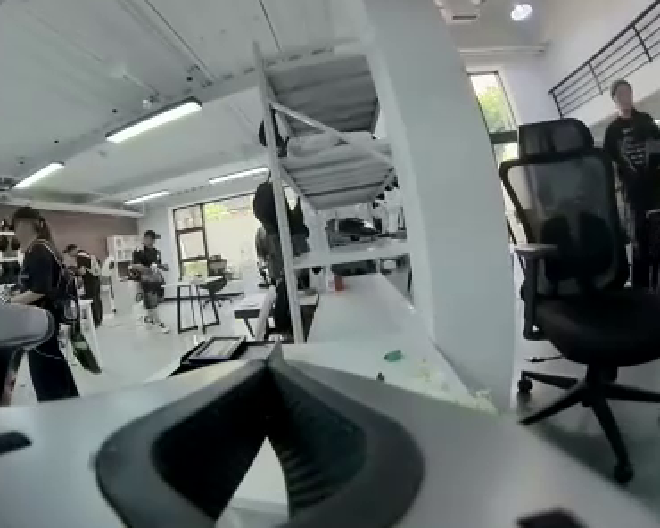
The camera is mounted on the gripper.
Operator: How far away does point 140,107 sit from the point where this was shot? Measure in feet. Roughly is fine.
Robot: About 7 feet.
Operator: I'd like the distance from the camera to point 61,63. Measure in feet. Roughly is fine.
Robot: About 4 feet.
Operator: Camera distance of point 339,165? Measure in feet. Roughly is fine.
Robot: About 4 feet.
Operator: Is the camera closer to point 498,354 than to point 181,36?
Robot: Yes.
Operator: Is point 354,280 less than 4 feet out from the lens?
Robot: No.
Operator: Distance of point 498,354 relative to point 181,36? Measure in feet. Roughly is fine.
Robot: About 9 feet.
Operator: is the camera less than 1 foot away from point 496,400
Robot: No.
